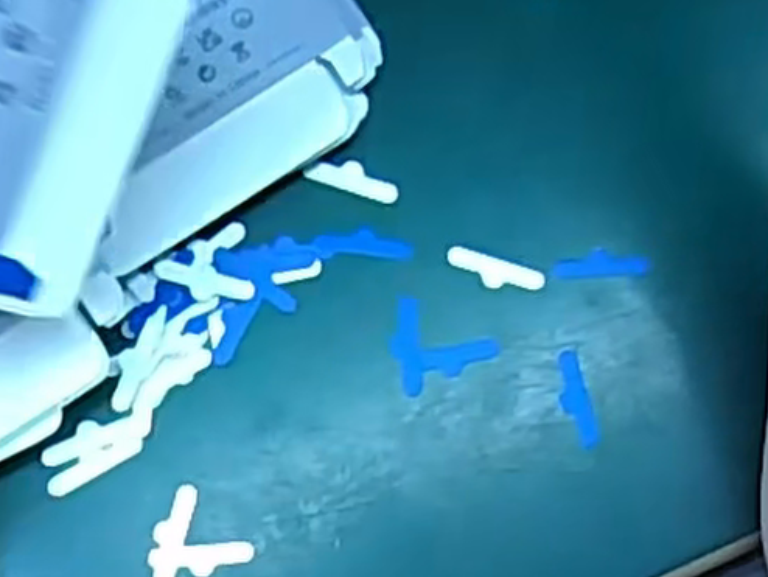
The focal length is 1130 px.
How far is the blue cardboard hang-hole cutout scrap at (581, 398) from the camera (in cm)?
30.3
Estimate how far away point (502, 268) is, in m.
0.30
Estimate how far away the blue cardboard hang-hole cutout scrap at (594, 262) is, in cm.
30.7
